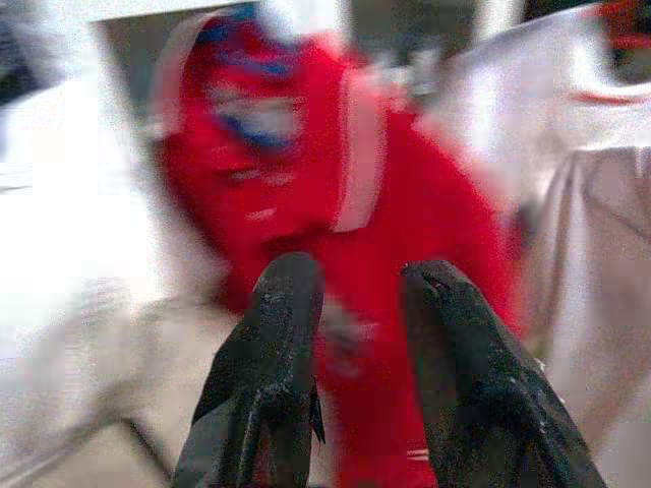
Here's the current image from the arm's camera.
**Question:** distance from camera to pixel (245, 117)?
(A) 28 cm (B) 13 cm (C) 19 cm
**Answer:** A

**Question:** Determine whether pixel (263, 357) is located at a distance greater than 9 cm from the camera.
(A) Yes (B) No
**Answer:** B

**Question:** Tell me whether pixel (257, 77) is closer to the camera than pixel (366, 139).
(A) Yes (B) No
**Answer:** B

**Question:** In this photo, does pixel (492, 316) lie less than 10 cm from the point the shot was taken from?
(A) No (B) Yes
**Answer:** B

